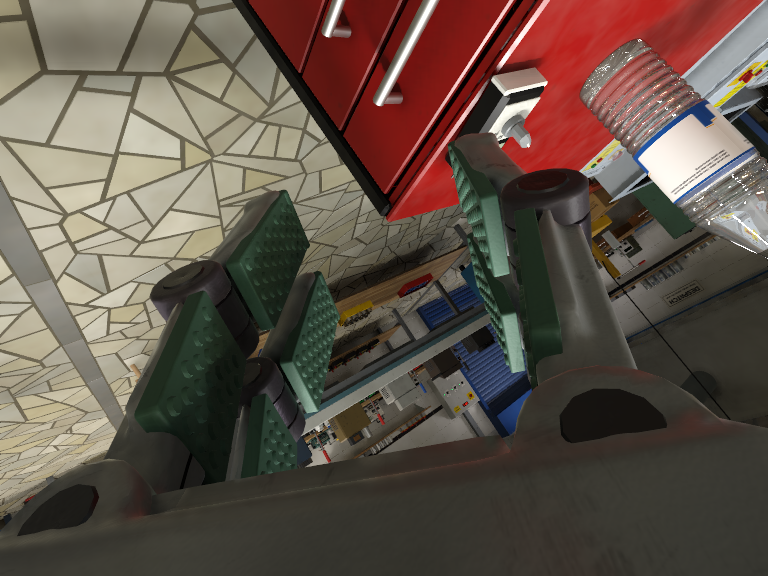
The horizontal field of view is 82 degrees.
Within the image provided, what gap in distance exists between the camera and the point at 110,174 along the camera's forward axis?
4.706ft

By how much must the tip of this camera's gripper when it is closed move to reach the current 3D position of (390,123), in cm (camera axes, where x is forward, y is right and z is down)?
(37.6, 0.6, -18.3)

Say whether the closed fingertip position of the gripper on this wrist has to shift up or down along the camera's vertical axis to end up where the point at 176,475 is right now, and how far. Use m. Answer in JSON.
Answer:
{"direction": "down", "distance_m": 0.033}

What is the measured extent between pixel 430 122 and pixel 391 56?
0.09m

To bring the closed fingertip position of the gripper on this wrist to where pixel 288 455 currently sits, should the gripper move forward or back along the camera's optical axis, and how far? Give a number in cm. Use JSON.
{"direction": "back", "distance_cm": 2.7}

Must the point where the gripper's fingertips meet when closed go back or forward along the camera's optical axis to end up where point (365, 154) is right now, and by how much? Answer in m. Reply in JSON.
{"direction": "forward", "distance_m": 0.420}

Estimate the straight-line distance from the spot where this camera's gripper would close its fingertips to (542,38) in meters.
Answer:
0.37

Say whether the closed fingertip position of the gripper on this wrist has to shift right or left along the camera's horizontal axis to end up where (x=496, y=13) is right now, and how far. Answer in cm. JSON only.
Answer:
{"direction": "right", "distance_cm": 9.7}

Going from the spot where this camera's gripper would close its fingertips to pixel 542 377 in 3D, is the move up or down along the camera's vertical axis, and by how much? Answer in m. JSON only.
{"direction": "down", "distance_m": 0.018}

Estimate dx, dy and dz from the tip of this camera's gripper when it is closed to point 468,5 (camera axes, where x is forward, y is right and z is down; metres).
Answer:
(0.267, 0.076, -0.249)

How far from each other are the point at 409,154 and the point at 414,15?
0.14 m

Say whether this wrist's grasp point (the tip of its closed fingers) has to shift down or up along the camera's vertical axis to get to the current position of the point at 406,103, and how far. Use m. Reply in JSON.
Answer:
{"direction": "up", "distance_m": 0.195}

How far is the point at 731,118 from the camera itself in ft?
8.26

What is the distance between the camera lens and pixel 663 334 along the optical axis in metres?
6.34

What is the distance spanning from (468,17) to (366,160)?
0.658ft

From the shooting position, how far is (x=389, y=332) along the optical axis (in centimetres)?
573.0

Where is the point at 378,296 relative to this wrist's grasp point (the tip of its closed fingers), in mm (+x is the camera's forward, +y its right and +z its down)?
(3687, -49, 81)

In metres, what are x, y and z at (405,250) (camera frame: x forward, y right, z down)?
(3.888, 0.191, -0.333)

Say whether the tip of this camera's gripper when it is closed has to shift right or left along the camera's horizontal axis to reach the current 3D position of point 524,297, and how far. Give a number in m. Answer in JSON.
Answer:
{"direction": "right", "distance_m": 0.017}

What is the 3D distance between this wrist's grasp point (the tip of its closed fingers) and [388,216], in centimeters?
43.4
